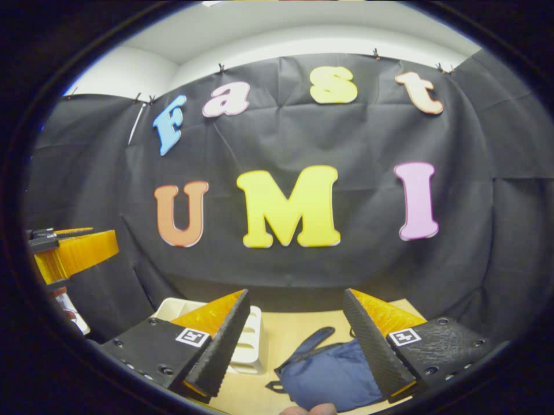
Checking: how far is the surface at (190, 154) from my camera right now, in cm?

It's roughly 76.5 centimetres from the lens.

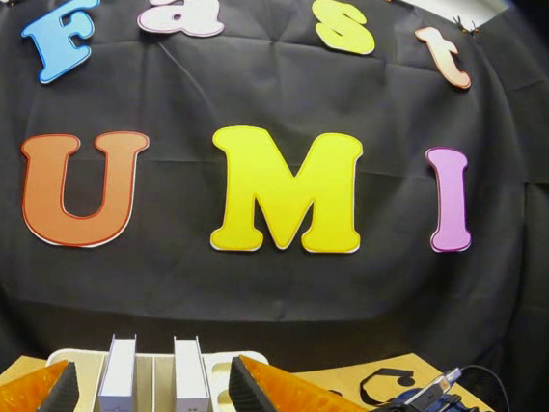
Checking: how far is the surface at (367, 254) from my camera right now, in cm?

It's roughly 63.0 centimetres from the lens.

